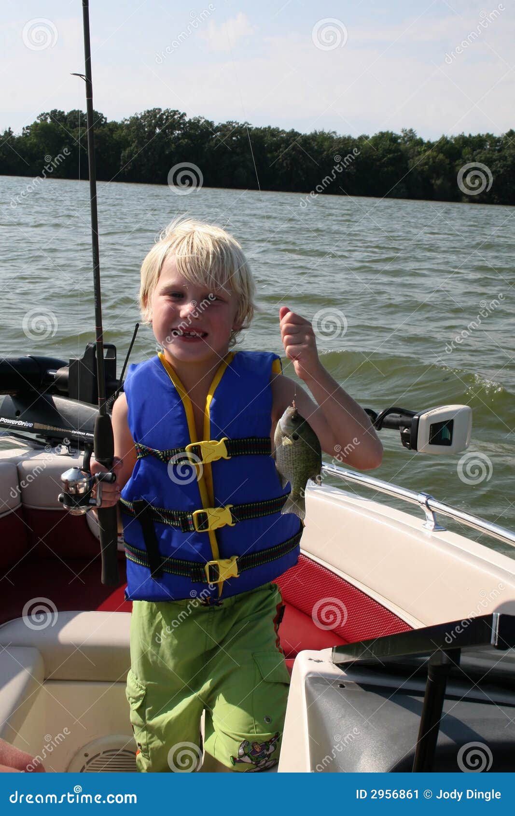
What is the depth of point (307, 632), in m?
3.168
